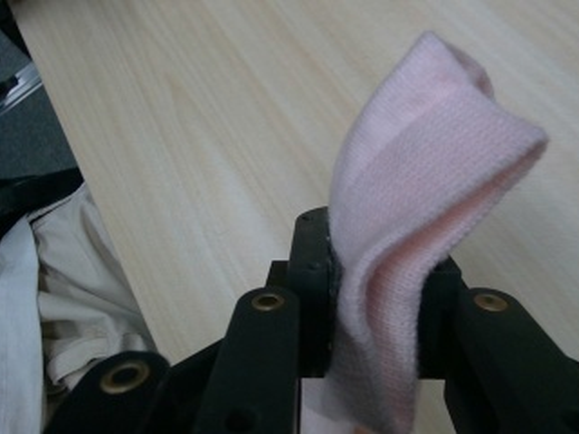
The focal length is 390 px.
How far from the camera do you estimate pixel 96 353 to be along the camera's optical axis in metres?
0.239

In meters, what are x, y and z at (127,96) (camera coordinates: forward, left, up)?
(0.223, 0.088, 0.066)

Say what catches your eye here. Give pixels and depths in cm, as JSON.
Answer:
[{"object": "pink sock", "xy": [411, 207], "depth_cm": 6.6}]

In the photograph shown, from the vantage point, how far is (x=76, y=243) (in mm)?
264

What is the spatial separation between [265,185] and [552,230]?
11.9 centimetres

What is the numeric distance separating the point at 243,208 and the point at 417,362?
12.0 centimetres

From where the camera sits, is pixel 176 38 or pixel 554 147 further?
pixel 176 38

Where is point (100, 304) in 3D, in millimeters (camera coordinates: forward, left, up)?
(251, 115, -54)

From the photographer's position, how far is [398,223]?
6.7 cm

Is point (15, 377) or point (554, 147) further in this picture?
point (15, 377)

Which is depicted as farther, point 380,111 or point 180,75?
point 180,75

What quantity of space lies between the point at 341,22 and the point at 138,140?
12.0cm

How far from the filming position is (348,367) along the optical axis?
8.0cm

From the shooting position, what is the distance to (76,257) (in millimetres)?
263

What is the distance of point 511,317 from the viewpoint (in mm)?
65

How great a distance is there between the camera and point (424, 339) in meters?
0.076

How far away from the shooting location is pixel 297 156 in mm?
181

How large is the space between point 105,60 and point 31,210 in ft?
0.444
